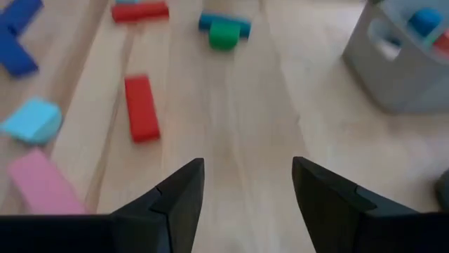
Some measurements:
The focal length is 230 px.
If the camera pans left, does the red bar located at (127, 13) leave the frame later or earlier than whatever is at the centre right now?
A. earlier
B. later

B.

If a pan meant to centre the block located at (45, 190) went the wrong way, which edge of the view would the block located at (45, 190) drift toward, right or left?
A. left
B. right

A.

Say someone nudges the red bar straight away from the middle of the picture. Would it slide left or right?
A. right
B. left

B.

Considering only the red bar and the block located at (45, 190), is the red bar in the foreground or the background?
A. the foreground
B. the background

B.

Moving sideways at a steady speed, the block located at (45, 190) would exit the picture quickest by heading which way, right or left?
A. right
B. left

B.

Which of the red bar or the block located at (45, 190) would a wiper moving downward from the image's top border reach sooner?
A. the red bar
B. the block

A.

